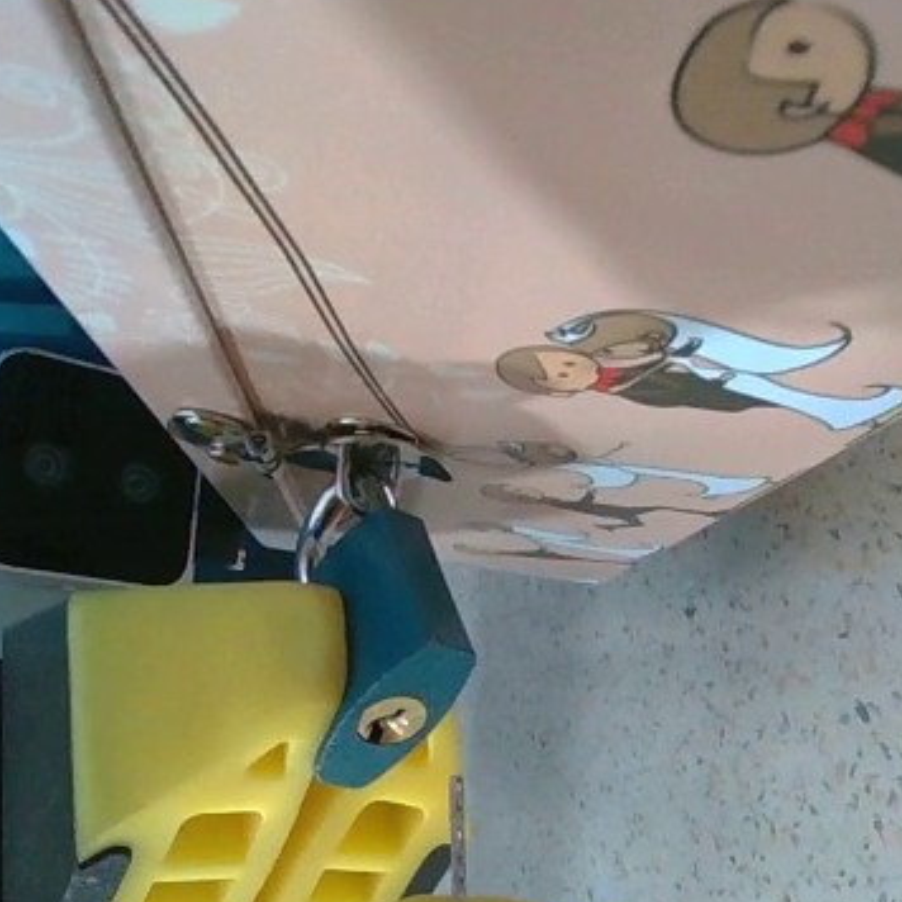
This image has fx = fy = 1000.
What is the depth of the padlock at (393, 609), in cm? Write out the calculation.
Actual size ≈ 3.0 cm
Opposite edges: (392, 510), (395, 761)
Size in pixels = √((395 - 392)² + (761 - 510)²) = 251 px
Distance from the camera = focal length × actual size / size in pixels = 1000 × 3.0 / 251 = 12.0 cm
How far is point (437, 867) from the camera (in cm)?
14.0
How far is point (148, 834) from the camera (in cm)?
11.2
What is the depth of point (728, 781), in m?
0.24
